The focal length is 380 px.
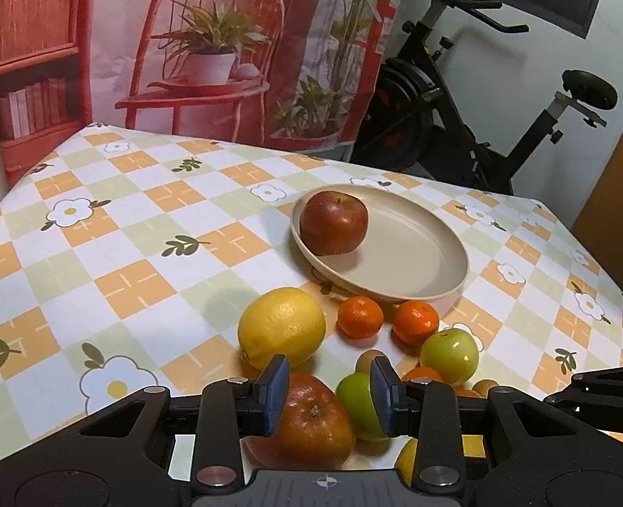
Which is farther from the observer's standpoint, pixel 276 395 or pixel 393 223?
pixel 393 223

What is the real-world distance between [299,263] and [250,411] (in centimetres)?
27.0

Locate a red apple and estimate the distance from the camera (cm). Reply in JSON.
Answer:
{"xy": [313, 422], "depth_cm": 18.1}

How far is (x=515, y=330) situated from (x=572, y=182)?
50.39 inches

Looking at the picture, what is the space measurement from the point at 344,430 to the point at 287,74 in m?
1.063

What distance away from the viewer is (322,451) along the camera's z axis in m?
0.177

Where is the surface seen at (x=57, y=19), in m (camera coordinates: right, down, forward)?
(-0.486, -0.452, 0.494)

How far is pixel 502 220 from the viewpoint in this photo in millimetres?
553

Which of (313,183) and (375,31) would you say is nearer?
(313,183)

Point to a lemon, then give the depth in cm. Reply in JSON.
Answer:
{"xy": [282, 328], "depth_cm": 23.8}

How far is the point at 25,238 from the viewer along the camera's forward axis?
30.6 centimetres

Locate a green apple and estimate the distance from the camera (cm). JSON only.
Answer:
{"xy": [358, 406], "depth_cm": 21.3}

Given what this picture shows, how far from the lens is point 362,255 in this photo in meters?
0.389

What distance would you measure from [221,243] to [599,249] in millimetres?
947

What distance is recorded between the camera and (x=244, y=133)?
1065 millimetres

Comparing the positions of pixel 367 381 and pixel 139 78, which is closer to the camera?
pixel 367 381

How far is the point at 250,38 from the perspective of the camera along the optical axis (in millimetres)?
868

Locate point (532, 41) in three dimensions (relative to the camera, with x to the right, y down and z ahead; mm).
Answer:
(864, -865, 1153)

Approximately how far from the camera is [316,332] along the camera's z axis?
251 mm

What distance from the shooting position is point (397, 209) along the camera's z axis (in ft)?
1.520
